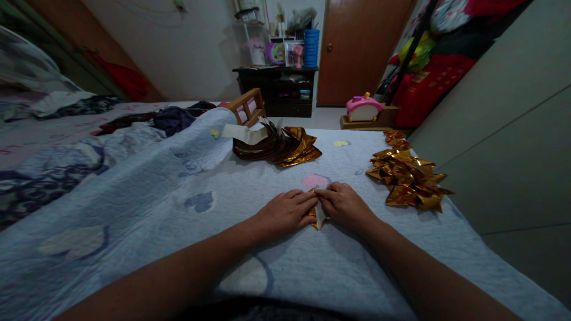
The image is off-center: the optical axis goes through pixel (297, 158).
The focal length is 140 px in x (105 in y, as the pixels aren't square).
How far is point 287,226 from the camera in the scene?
0.787 feet

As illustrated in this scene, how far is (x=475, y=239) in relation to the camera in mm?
259

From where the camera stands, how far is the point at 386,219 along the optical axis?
291 millimetres

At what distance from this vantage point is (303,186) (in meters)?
0.359

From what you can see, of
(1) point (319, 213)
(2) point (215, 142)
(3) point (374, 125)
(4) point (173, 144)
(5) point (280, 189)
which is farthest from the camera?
(3) point (374, 125)

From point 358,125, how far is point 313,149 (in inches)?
33.66

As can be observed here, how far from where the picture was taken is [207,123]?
1.651 ft

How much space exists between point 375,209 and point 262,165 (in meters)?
0.332

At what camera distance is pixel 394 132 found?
553mm

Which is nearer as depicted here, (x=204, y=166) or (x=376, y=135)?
(x=204, y=166)

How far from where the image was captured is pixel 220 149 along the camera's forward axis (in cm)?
57.0

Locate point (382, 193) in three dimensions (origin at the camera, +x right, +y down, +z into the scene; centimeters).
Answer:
(20.8, 11.4, 33.8)

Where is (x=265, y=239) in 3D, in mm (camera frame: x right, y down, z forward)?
(-53, 181, 232)

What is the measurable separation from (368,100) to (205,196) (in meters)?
1.172

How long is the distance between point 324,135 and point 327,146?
9.2cm

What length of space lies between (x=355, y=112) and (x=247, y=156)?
3.072 ft

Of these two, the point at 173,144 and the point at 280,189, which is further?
the point at 173,144

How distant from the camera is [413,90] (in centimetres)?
87.4

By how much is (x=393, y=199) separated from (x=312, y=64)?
184.0 centimetres

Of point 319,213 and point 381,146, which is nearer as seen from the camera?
point 319,213

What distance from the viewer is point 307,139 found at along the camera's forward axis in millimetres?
467

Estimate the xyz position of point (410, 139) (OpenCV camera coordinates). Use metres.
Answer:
(0.826, -0.182, 1.010)

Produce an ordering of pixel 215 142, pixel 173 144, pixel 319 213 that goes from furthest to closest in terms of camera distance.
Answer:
1. pixel 215 142
2. pixel 173 144
3. pixel 319 213
